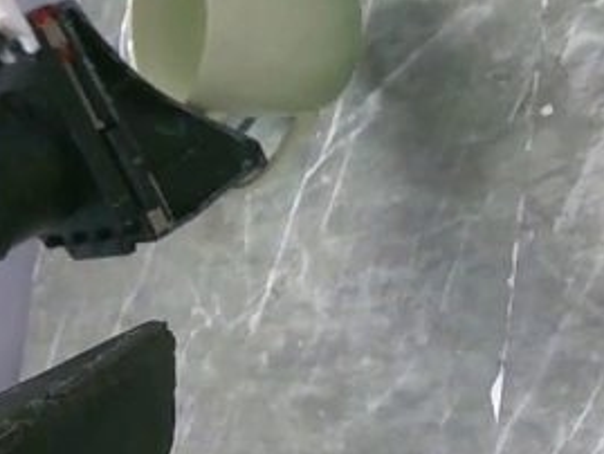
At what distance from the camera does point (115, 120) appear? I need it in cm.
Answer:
~36.8 centimeters.
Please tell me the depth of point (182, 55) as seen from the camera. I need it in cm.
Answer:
~46.4 centimeters.
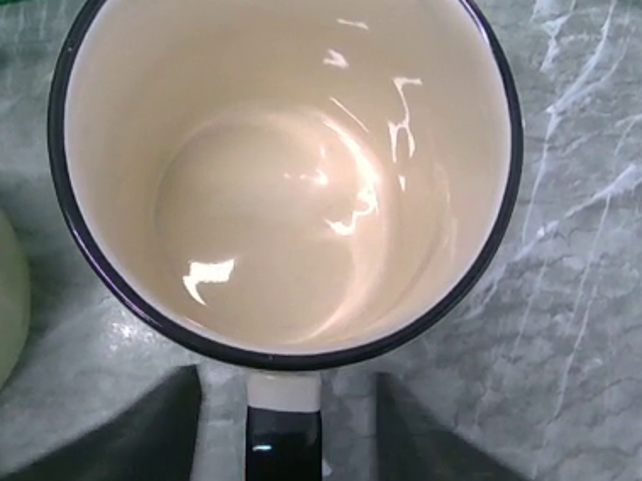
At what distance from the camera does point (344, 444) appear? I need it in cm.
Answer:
~19.7 centimeters.
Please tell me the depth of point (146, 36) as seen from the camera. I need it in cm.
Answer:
~13.8 centimeters.
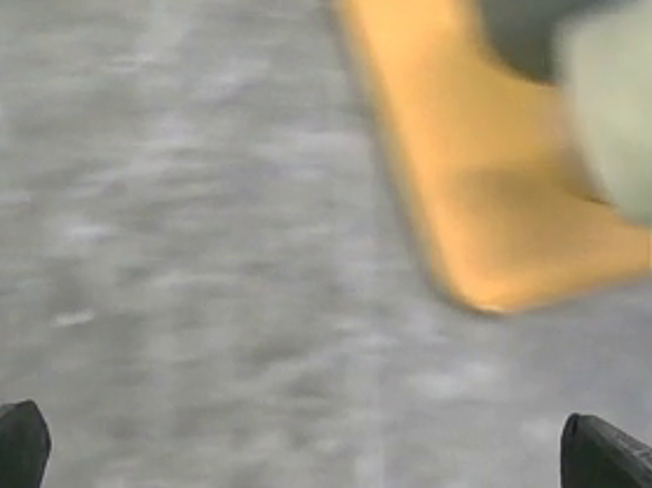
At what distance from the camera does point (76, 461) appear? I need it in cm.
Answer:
~35.1 centimeters.
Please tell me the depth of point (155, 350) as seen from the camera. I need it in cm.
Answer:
~38.4 centimeters.
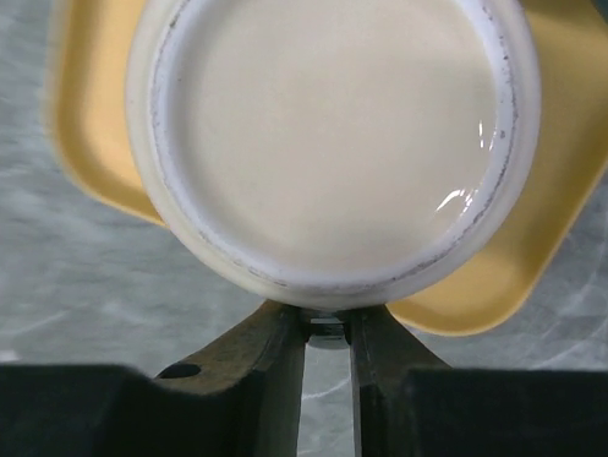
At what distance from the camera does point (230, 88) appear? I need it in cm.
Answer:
~9.6 centimeters.
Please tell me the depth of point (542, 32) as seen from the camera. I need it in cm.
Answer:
~17.2 centimeters.
